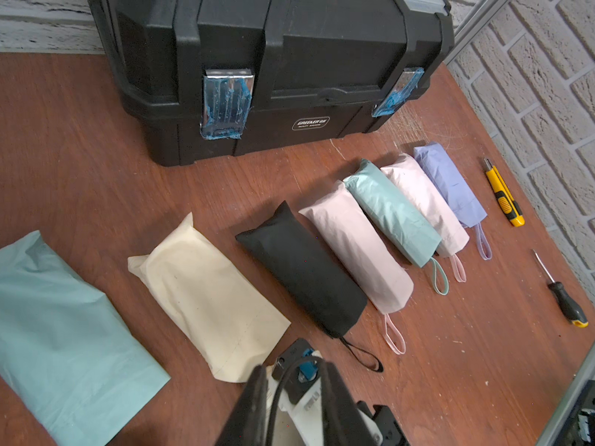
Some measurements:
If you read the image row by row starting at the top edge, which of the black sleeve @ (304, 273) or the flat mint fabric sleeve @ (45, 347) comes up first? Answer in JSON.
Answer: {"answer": "the black sleeve"}
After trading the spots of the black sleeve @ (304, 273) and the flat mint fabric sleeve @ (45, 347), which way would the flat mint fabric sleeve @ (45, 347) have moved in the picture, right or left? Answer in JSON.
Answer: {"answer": "right"}
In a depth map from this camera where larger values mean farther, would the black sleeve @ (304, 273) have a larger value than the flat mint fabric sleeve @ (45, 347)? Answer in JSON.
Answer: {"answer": "yes"}
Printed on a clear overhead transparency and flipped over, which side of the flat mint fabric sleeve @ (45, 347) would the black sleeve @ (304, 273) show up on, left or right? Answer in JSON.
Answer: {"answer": "left"}
